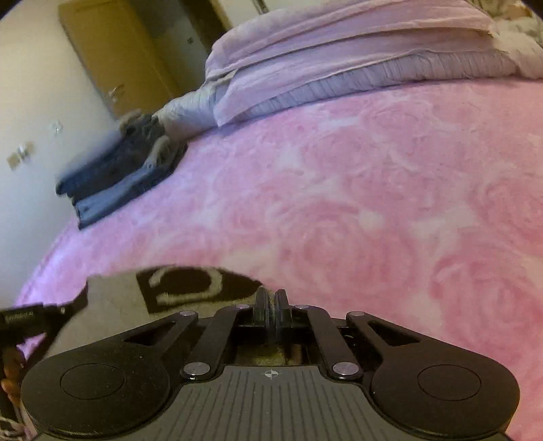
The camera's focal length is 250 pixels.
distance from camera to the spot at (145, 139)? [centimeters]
53.7 centimeters
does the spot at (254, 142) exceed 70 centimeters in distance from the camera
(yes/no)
no
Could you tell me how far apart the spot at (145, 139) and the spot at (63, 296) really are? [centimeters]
39.9 centimeters
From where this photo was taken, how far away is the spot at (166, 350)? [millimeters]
64 millimeters
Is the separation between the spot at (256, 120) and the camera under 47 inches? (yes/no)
yes
